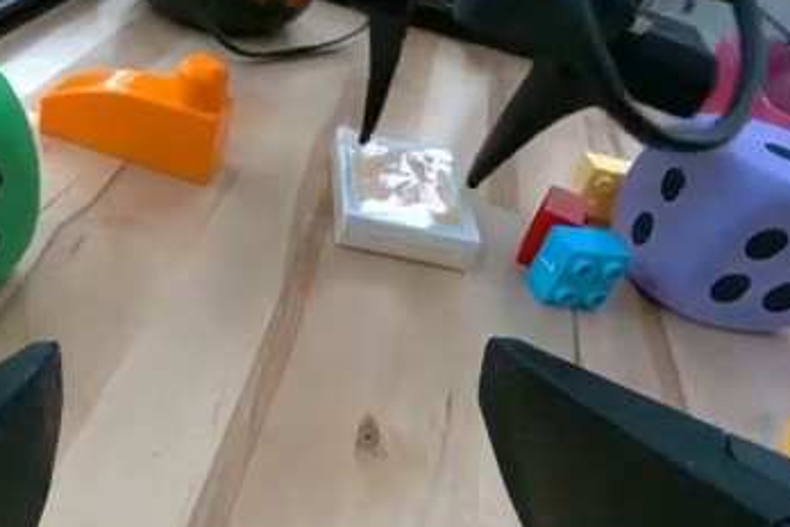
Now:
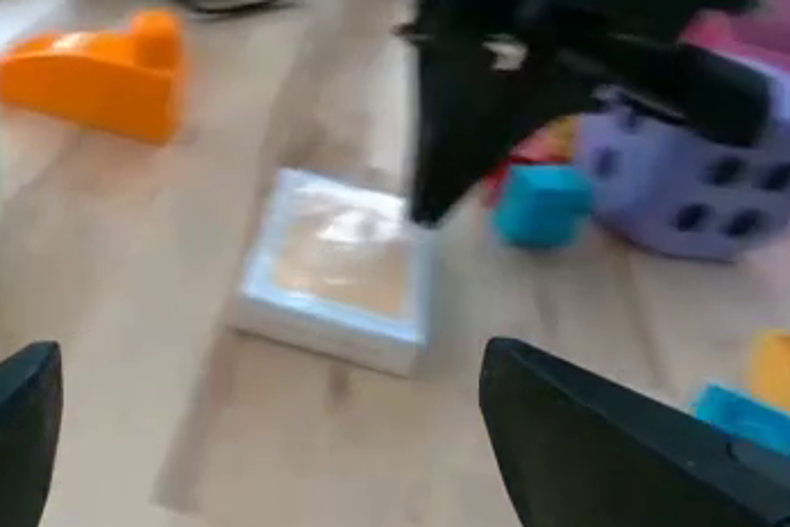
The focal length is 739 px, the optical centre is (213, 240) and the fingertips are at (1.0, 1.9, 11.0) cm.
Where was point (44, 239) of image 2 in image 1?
[84, 272]
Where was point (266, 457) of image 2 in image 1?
[294, 507]
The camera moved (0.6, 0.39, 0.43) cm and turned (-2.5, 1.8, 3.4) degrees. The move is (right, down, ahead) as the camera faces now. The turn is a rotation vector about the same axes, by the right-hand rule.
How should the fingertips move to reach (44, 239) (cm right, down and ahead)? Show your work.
Match in image 1: (84, 272)
Lens distortion: small, but the shift is too small to rely on once the turn is undone
Depth ≈ 29.4 cm
Right of the camera = (x - centre x) * depth / focal length = (44 - 213) * 29.4 / 739 = -6.7 cm
Down from the camera = (y - centre y) * depth / focal length = (239 - 240) * 29.4 / 739 = 0.0 cm
From the fingertips = (right, down, depth) - fingertips = (-6.7, 0.0, 29.4) - (1.0, 1.9, 11.0) = (-7.7, -1.9, 18.4) cm
Between the fingers? no
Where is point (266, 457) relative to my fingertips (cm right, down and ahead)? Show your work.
Match in image 1: (294, 507)
Lens distortion: small
Corrected for the turn = (294, 507) rotated by (2.5, -1.8, -3.4) degrees = (284, 466)
Disparity in x = 284 - 266 = 18 px
Pixels from centre = 284 - 213 = 71 px
Depth = (focal length * move right - pixels from centre * move ahead) / disparity = (739 * 0.6 - 71 * 0.43) / 18 = (443.4 - 30.53) / 18 = 412.87 / 18 = 22.9 cm
Right of the camera = (x - centre x) * depth / focal length = (266 - 213) * 22.9 / 739 = 1.6 cm
Down from the camera = (y - centre y) * depth / focal length = (457 - 240) * 22.9 / 739 = 6.7 cm
From the fingertips = (right, down, depth) - fingertips = (1.6, 6.7, 22.9) - (1.0, 1.9, 11.0) = (0.6, 4.8, 11.9) cm
Between the fingers? no
